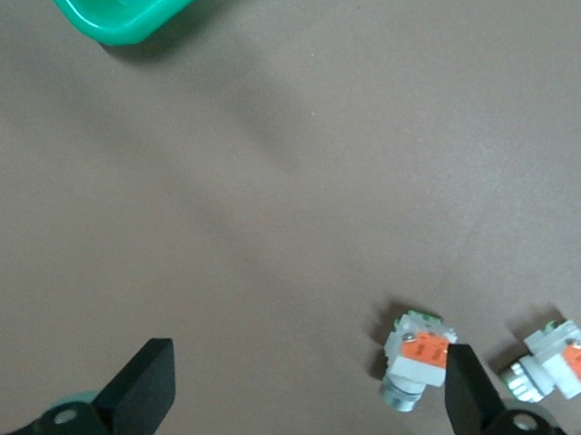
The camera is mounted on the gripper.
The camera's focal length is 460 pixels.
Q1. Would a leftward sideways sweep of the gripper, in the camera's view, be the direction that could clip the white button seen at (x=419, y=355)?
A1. no

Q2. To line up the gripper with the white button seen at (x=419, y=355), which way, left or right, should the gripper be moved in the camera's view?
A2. right

